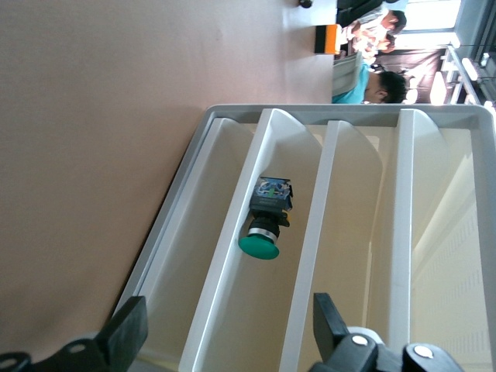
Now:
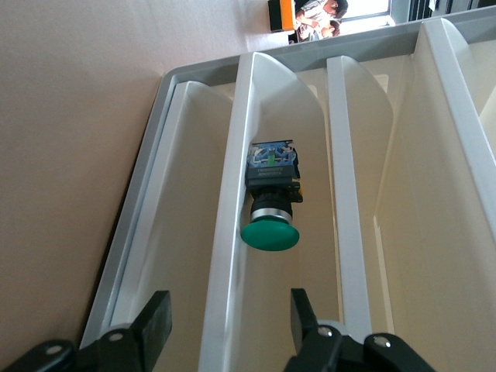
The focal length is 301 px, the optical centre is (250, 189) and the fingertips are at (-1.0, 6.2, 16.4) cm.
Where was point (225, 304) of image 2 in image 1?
[214, 293]
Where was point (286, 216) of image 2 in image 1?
[272, 236]
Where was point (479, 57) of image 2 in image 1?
[449, 138]
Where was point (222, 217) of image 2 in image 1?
[225, 230]
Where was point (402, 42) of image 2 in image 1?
[388, 118]
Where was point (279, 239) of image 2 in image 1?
[263, 251]
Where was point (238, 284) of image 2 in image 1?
[229, 278]
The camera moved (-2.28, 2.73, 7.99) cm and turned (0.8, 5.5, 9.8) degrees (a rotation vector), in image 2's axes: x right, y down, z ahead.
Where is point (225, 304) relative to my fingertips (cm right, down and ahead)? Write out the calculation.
In image 1: (214, 293)
Lens distortion: small
With the camera's turn undone = (214, 293) rotated by (-0.8, -5.5, -9.8) degrees = (203, 306)
Parallax in x = 203 − 225 = -22 px
Pixels from centre = 203 − 250 = -47 px
Depth = (focal length × move right − pixels from centre × move ahead) ÷ parallax = (301 × (-2.28) − (-47) × 7.99) ÷ (-22) = (-686.28 − (-375.53)) ÷ (-22) = -310.75 ÷ (-22) = 14.1 cm
Right of the camera = (x − centre x) × depth ÷ focal length = (225 − 250) × 14.1 ÷ 301 = -1.2 cm
Down from the camera = (y − centre y) × depth ÷ focal length = (304 − 189) × 14.1 ÷ 301 = 5.4 cm
Offset = (right, down, depth) − fingertips = (-1.2, 5.4, 14.1) − (-1.0, 6.2, 16.4) = (-0.2, -0.8, -2.3) cm
Would closing now pinch that exact spot? maybe
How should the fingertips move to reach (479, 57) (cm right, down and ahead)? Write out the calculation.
In image 1: (449, 138)
Lens distortion: small
With the camera's turn undone = (449, 138) rotated by (-0.8, -5.5, -9.8) degrees = (399, 116)
Parallax in x = 399 − 479 = -80 px
Pixels from centre = 399 − 250 = 149 px
Depth = (focal length × move right − pixels from centre × move ahead) ÷ parallax = (301 × (-2.28) − 149 × 7.99) ÷ (-80) = (-686.28 − 1190.51) ÷ (-80) = -1876.79 ÷ (-80) = 23.5 cm
Right of the camera ≈ 18.0 cm
Down from the camera ≈ -10.4 cm
Offset = (right, down, depth) − fingertips = (18.0, -10.4, 23.5) − (-1.0, 6.2, 16.4) = (19.0, -16.6, 7.1) cm
Would closing now pinch that exact spot? no
